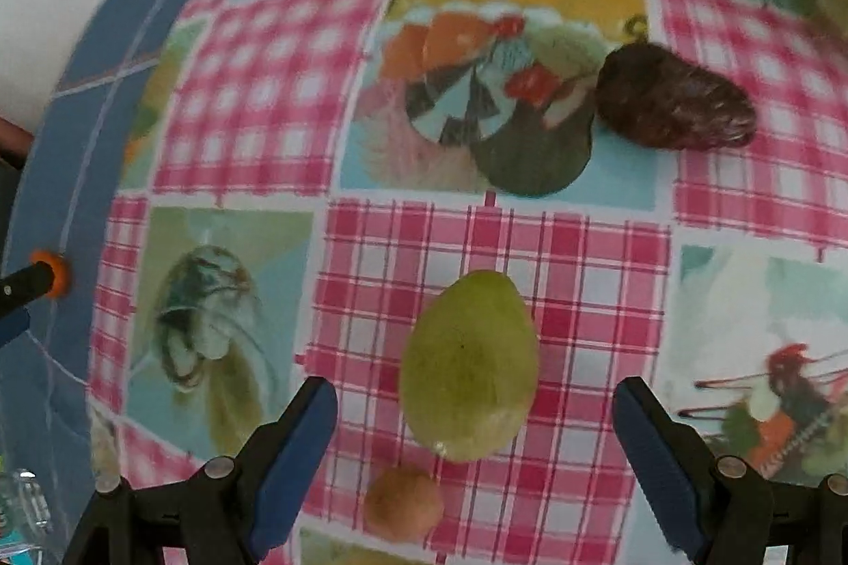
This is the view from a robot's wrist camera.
Between the small brown fruit at (404,503) and the green pear, which is wider in real life?

The green pear.

To get the small brown fruit at (404,503) over to the dark fruit at (677,101), would it have to go right or left in the image?

Right.

The small brown fruit at (404,503) stays where it is. Does the dark fruit at (677,101) need to move up or down in the image to get there?

Down.

